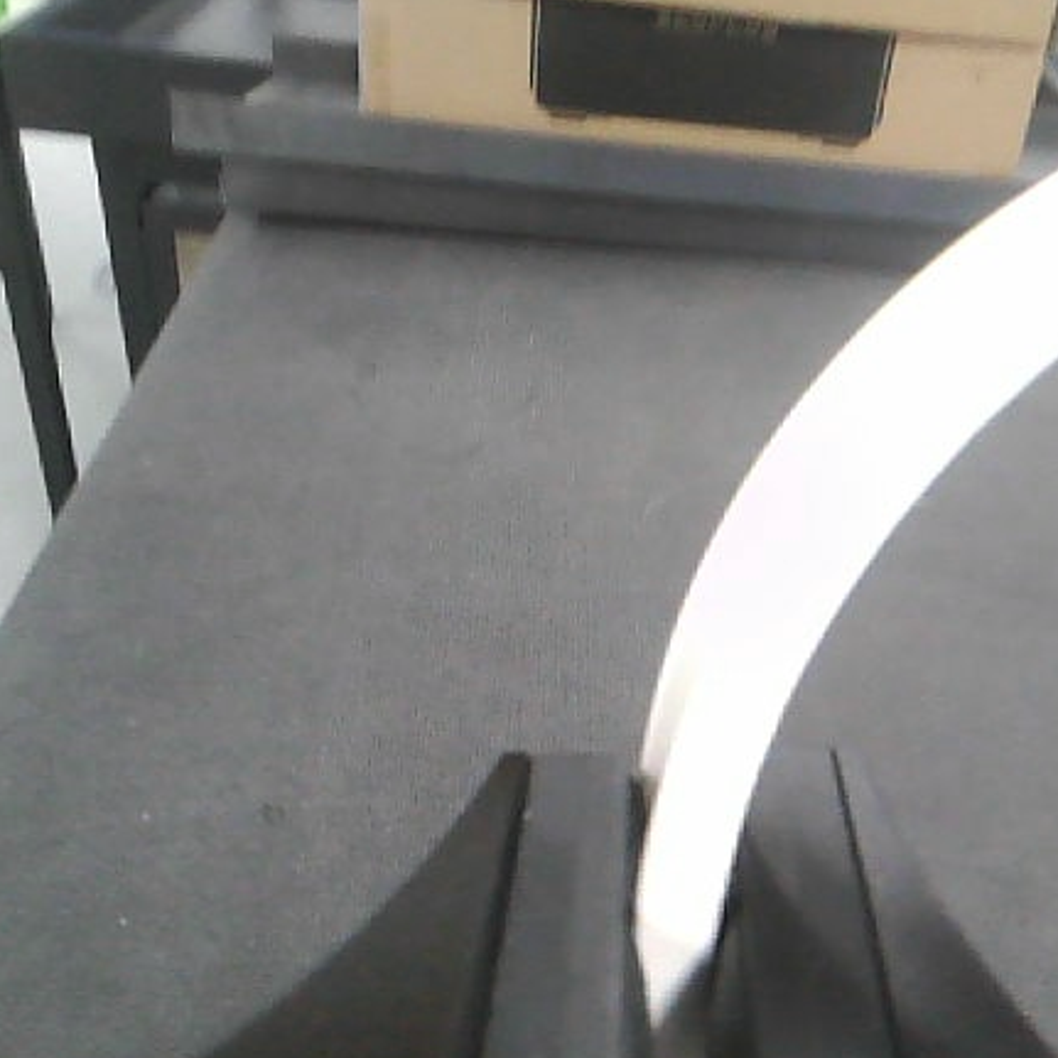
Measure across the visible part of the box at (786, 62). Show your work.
True size ≈ 46.5 cm
Edges: (364, 62), (1042, 62)
Apparent size = 1042 - 364 = 678 px
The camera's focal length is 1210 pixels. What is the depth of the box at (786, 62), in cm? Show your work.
Distance = focal length · true size / apparent size = 1210 · 46.5 / 678 = 83.0 cm
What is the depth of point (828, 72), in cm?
84.4
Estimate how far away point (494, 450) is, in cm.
66.4
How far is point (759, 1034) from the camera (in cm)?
7.6
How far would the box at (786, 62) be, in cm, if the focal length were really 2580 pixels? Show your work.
Distance = focal length · true size / apparent size = 2580 · 46.5 / 678 = 176.9 cm
